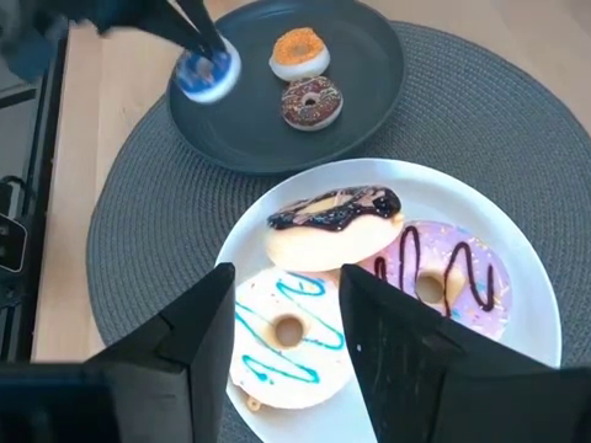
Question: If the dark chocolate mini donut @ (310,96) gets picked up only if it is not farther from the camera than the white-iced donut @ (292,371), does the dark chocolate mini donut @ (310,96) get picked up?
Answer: no

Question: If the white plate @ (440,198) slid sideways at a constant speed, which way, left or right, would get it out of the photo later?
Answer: left

